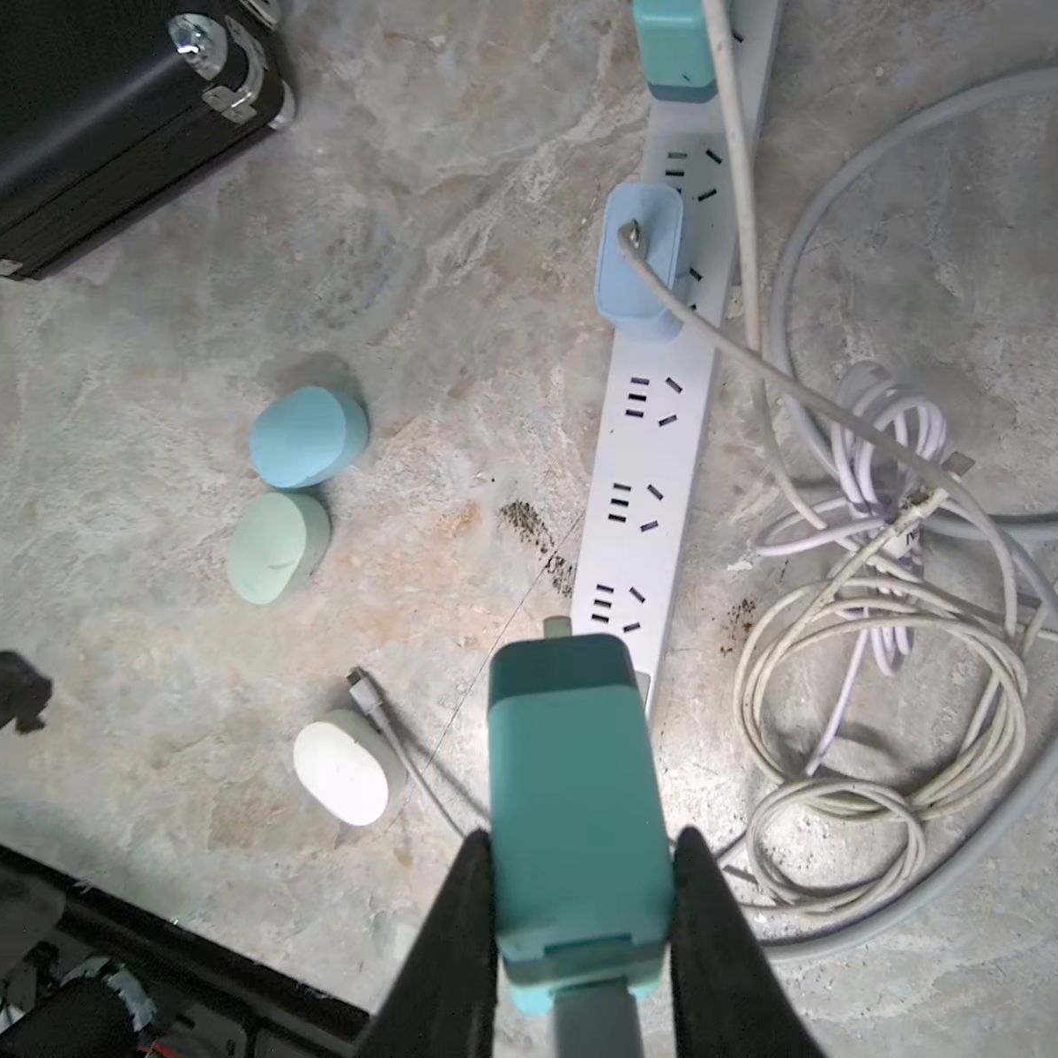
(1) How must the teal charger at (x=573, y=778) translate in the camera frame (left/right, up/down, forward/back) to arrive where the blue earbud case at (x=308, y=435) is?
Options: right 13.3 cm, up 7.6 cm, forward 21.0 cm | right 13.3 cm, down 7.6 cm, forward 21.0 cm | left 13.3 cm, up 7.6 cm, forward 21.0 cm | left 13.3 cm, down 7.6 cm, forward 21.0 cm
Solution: left 13.3 cm, up 7.6 cm, forward 21.0 cm
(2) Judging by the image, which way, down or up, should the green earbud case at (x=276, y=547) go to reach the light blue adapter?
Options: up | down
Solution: up
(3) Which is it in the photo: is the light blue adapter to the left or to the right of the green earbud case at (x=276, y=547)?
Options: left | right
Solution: right
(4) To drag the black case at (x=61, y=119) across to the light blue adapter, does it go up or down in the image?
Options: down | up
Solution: down
